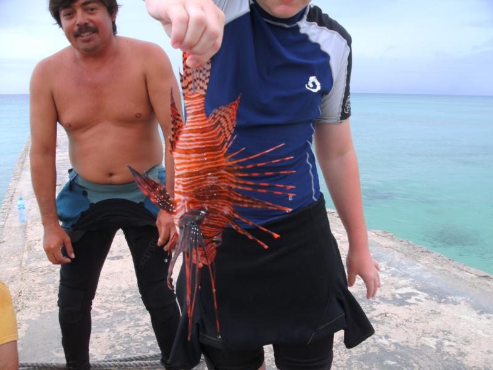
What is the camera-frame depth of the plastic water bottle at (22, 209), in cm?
591.4
